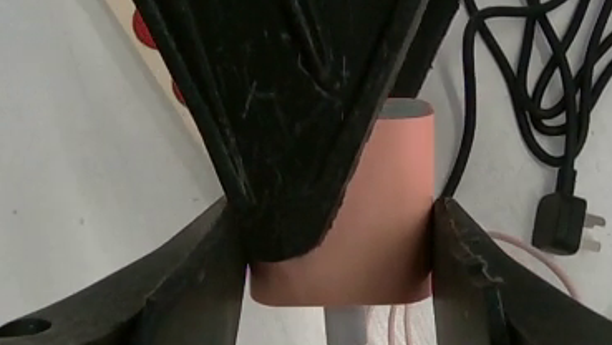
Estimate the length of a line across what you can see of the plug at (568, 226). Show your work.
Real size ~ 3.5 cm
Endpoints: (562, 255), (575, 196)
Size in the image = sqrt((575 - 562)**2 + (255 - 196)**2) = 60 px
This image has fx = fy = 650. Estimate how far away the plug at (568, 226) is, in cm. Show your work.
Distance = focal length * real size / size in the image = 650 * 3.5 / 60 = 37.9 cm
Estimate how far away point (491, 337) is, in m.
0.076
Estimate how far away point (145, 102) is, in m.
0.401
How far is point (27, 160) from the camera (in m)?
0.383
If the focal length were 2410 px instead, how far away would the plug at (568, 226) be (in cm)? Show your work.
Distance = focal length * real size / size in the image = 2410 * 3.5 / 60 = 140.6 cm
